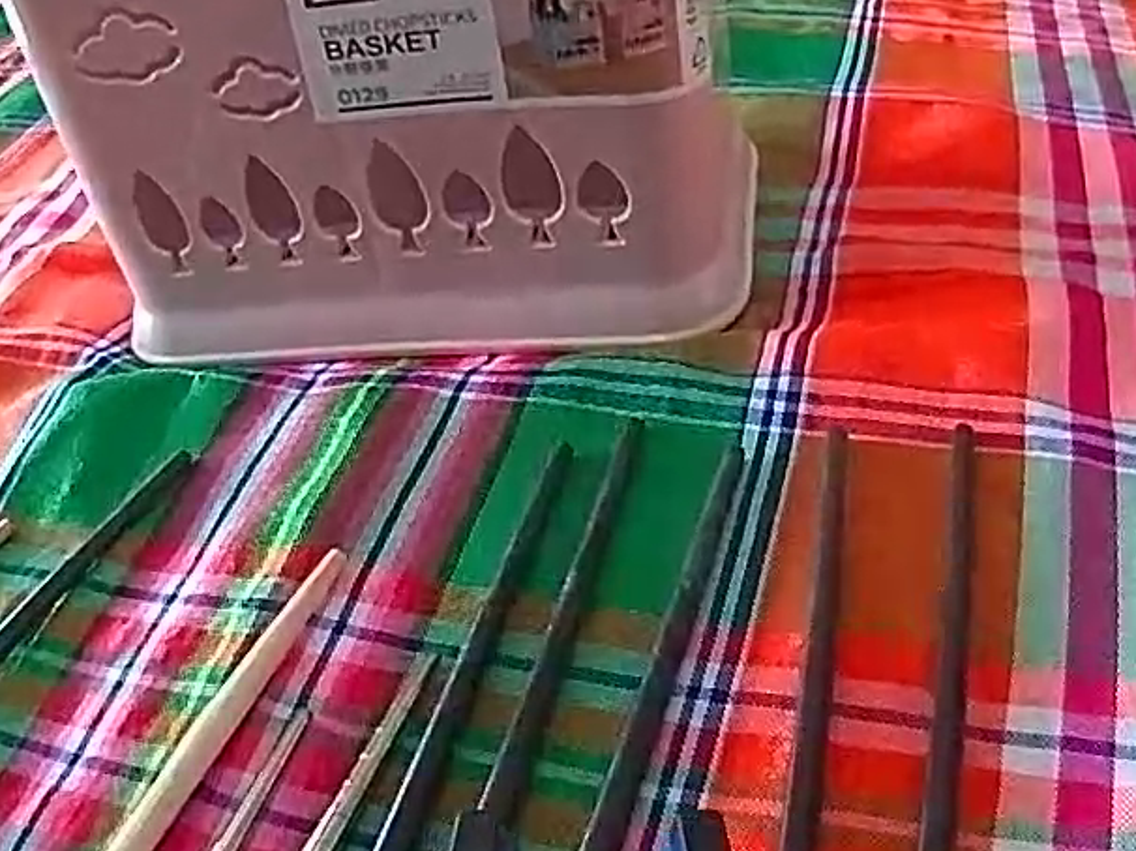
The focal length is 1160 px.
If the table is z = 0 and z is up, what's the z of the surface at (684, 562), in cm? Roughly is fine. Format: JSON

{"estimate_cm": 0}

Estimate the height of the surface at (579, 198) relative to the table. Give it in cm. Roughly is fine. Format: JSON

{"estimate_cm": 3}

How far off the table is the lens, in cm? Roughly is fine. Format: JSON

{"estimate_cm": 14}

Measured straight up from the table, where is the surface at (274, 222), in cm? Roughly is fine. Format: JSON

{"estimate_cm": 3}

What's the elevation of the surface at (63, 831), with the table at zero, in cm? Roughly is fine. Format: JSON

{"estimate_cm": 0}

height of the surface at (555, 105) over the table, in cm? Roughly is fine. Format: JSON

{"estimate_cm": 5}

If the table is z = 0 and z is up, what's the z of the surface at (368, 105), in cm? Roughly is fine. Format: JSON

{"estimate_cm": 5}

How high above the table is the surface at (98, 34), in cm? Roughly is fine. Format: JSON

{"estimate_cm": 8}

